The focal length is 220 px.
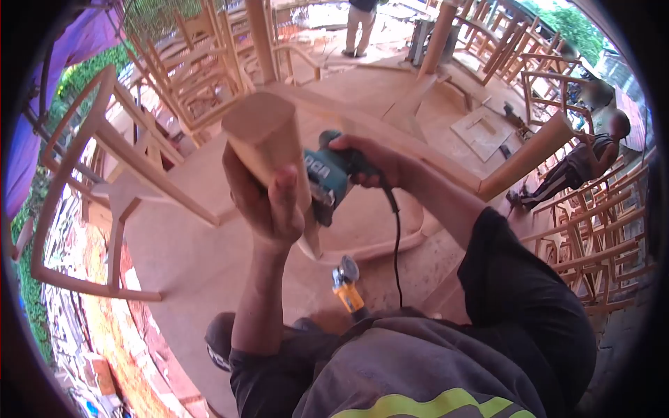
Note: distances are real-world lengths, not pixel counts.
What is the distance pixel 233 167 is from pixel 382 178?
0.235 m

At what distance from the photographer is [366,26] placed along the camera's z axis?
6.852ft

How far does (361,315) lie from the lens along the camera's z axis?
0.685 meters

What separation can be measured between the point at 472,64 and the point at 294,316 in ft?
7.536

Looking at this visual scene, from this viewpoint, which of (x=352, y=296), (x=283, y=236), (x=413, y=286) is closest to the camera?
(x=283, y=236)

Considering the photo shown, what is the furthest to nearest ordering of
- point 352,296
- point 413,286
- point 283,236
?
point 413,286 > point 352,296 > point 283,236

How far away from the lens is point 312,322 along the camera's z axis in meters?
0.654

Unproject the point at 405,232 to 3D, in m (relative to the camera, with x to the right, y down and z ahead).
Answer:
(0.281, 0.107, 0.828)

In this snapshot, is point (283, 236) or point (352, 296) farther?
point (352, 296)

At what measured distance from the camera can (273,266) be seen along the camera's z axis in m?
0.234

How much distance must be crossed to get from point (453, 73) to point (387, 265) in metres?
1.565

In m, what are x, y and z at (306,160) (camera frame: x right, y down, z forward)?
(-0.042, -0.065, 0.305)

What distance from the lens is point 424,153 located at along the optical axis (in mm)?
457

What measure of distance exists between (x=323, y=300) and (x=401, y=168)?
1.911 feet

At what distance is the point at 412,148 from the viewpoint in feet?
1.511

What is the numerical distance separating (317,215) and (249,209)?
0.164 m

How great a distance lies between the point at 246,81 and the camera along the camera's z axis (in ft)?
4.507

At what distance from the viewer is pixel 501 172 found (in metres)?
0.340

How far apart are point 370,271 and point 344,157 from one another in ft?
1.826

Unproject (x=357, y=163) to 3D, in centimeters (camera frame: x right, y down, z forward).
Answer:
(3.4, -6.7, 33.3)

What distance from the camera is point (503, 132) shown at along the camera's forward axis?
1.057 m

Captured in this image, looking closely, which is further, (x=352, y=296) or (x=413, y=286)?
(x=413, y=286)
